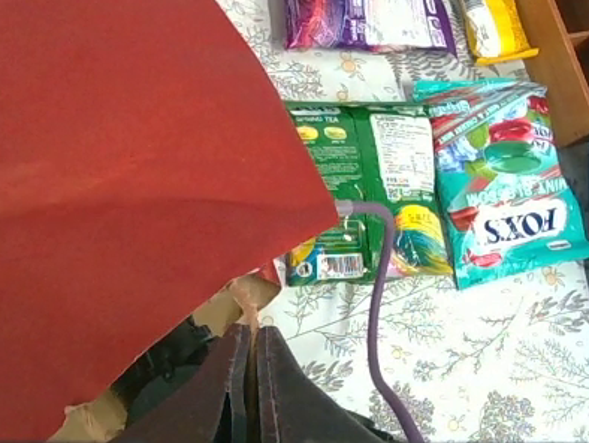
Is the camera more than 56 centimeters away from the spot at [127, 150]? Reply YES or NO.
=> NO.
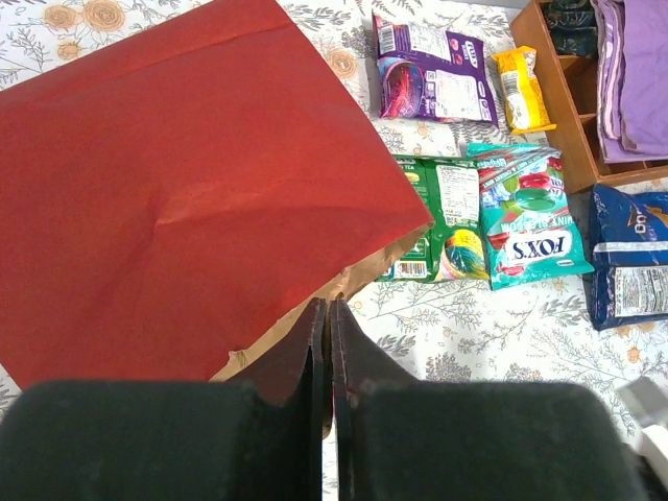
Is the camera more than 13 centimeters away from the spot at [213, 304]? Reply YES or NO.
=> YES.
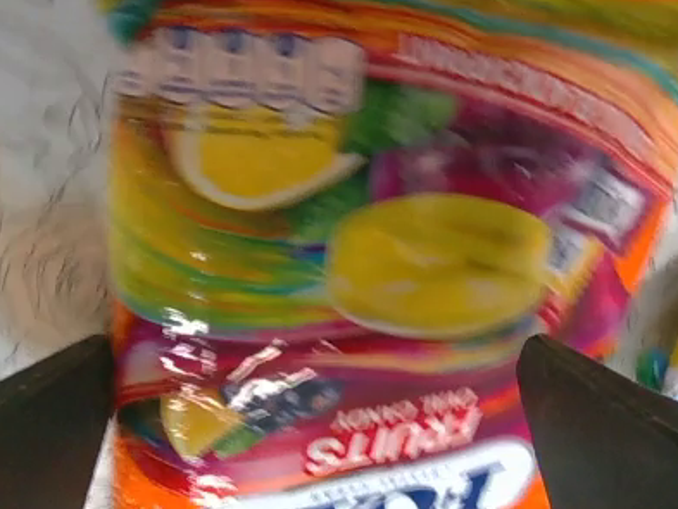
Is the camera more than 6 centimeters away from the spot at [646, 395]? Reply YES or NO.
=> YES.
